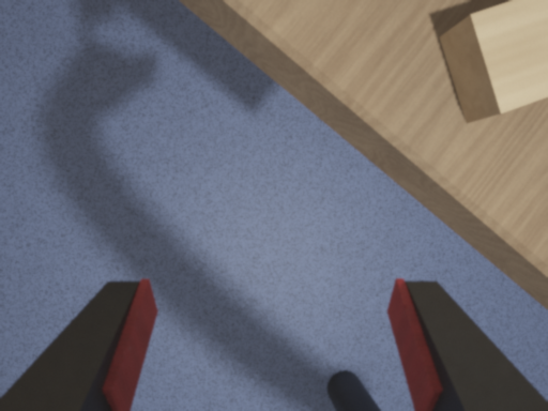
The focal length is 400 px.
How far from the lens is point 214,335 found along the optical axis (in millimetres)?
986

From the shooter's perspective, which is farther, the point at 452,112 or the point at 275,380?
the point at 275,380

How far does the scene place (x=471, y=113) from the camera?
0.108m

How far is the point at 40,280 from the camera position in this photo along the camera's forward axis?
93.5 cm

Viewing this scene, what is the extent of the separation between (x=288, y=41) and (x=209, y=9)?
0.029m

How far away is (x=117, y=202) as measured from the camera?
0.949 meters

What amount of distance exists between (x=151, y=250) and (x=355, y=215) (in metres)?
0.515

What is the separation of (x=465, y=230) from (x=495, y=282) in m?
1.093

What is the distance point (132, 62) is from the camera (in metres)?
0.943

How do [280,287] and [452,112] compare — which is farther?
[280,287]

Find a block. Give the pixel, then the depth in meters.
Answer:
(499,58), 0.097 meters

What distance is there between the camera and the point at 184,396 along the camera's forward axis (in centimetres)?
98.3

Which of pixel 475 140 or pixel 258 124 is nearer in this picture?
pixel 475 140

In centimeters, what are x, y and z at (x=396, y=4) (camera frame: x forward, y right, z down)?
(10.8, 3.3, -5.4)

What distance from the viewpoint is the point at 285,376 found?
1010 millimetres

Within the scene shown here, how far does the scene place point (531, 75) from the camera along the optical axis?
0.321 ft

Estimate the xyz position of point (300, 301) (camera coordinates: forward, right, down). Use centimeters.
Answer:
(100.8, 6.6, 24.3)

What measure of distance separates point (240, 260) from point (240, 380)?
302mm
